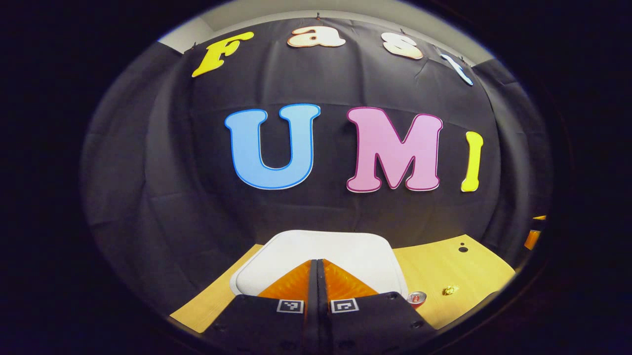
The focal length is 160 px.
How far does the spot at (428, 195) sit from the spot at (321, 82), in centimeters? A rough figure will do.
61 centimeters
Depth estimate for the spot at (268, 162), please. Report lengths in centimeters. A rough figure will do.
51 centimeters
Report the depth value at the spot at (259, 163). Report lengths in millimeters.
501 millimeters
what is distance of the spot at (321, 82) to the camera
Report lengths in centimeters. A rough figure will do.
43 centimeters
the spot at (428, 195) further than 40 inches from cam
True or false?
False
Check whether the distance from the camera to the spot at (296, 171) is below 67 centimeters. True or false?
True
